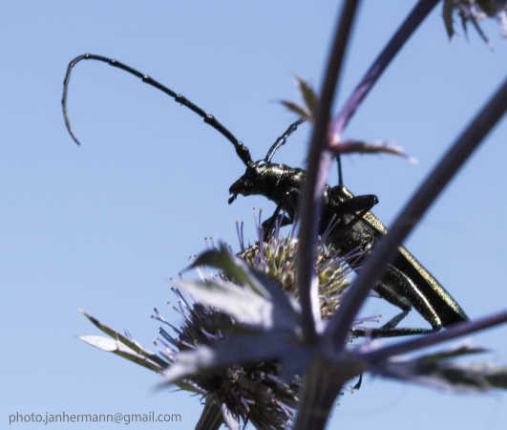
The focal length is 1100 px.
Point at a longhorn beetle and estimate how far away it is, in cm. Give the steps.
Location: (334, 220)
Edges: (88, 53), (463, 320)
Span in the image = √((463 - 88)² + (320 - 53)²) = 460 px
True span ≈ 5.1 cm
Distance = focal length × true span / span in the image = 1100 × 5.1 / 460 = 12.2 cm
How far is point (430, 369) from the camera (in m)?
0.059
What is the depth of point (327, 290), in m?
0.094
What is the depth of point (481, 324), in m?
0.060
